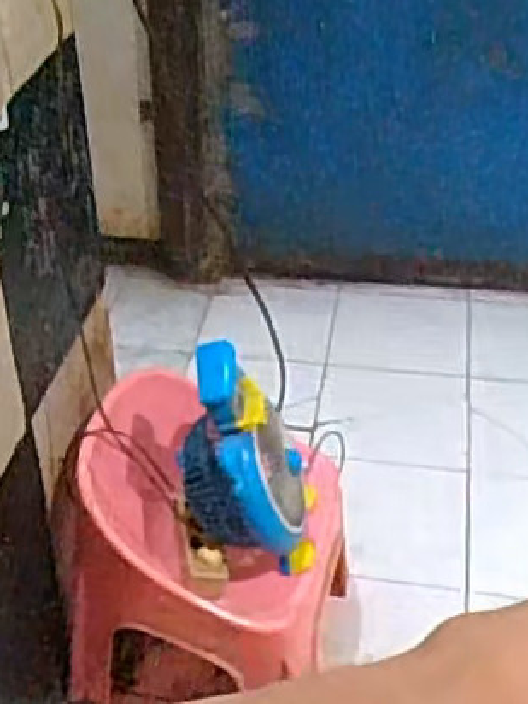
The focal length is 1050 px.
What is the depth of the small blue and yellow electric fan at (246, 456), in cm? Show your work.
Edge pixels: (228, 340), (256, 549)
Physical size ≈ 29.0 cm
Size in the image = √((256 − 228)² + (549 − 340)²) = 211 px
Distance = focal length × physical size / size in the image = 1050 × 29.0 / 211 = 144.3 cm
